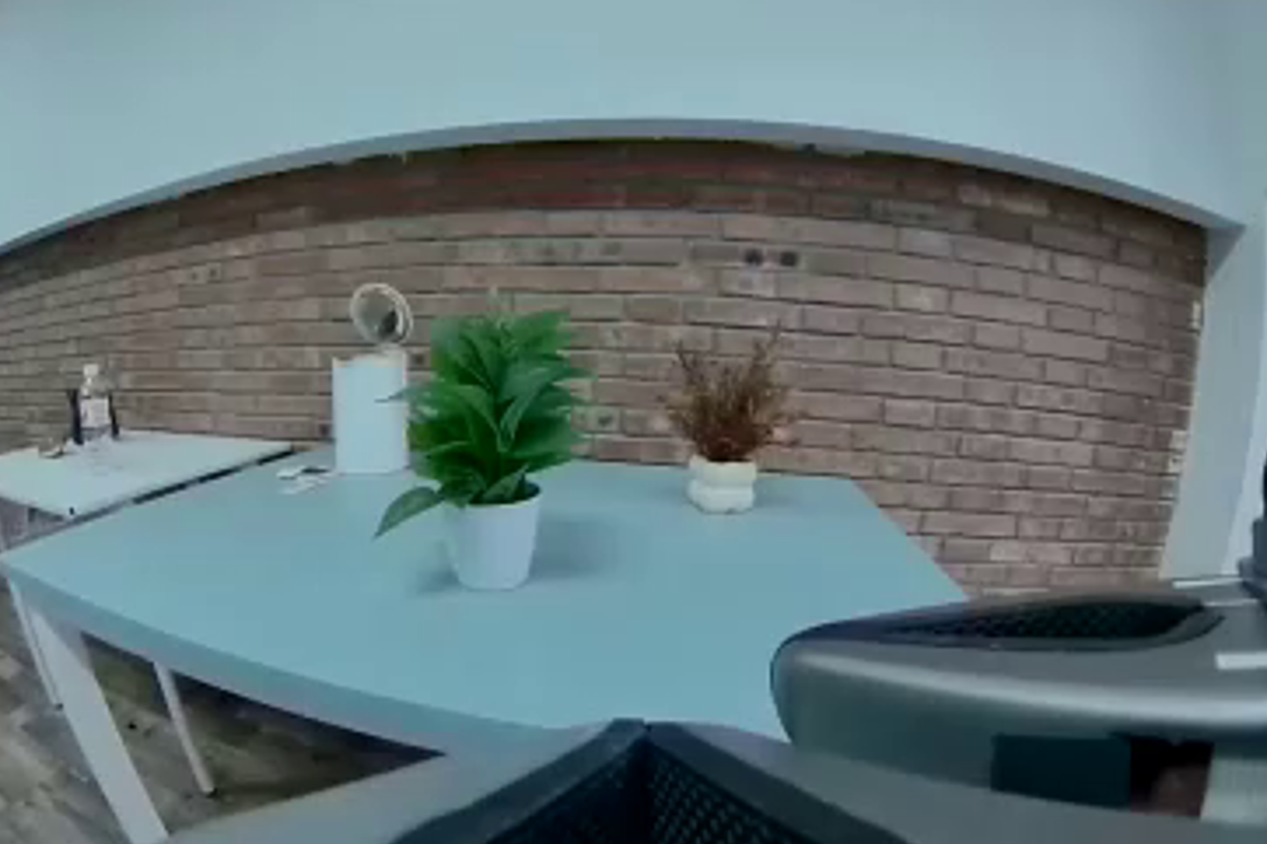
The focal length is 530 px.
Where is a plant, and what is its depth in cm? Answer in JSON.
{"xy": [491, 422], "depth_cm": 44.1}
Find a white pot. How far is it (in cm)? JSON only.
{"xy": [491, 537], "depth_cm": 48.8}
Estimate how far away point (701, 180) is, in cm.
94.9
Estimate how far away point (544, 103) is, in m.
0.831
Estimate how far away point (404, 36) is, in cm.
82.5
